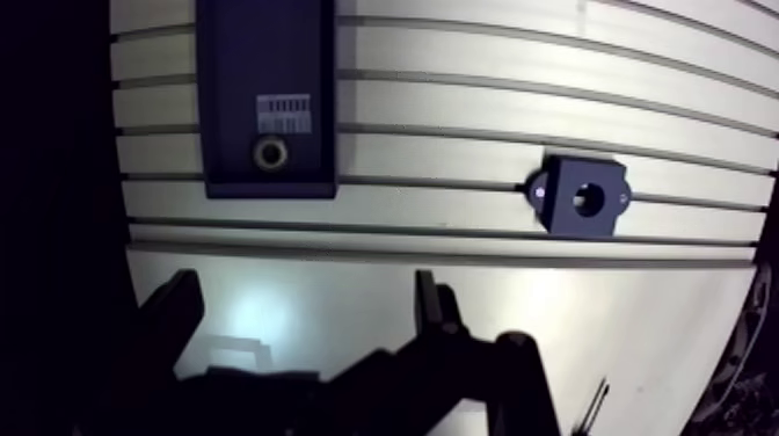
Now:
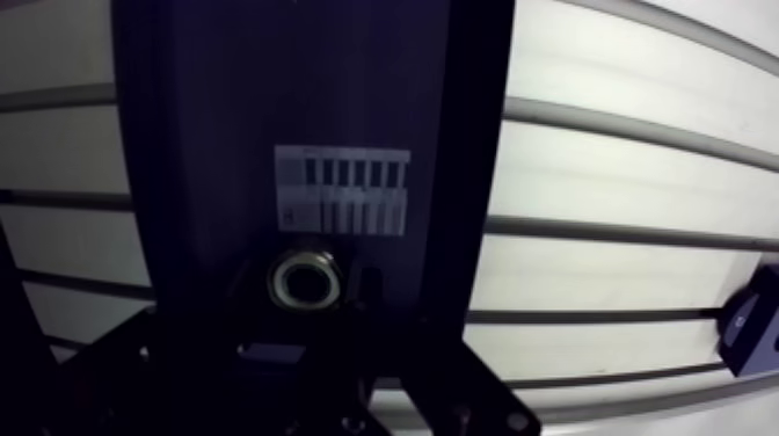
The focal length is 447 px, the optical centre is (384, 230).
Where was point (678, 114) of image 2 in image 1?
[442, 66]
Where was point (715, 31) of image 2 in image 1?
[463, 23]
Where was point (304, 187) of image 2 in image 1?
[268, 113]
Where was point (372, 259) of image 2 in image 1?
[298, 144]
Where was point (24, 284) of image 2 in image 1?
[122, 182]
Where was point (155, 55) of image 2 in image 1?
[210, 60]
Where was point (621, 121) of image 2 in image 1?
[412, 75]
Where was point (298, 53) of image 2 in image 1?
[265, 59]
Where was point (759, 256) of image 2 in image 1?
[543, 148]
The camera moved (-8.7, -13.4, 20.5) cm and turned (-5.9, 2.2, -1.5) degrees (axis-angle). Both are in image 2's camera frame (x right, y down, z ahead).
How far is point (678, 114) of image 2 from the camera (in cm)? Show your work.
Match in image 1: (442, 66)
Lens distortion: too large to triangulate
Depth ≈ 15.9 cm
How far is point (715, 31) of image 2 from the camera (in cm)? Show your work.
Match in image 1: (463, 23)
Lens distortion: too large to triangulate
Depth ≈ 14.5 cm
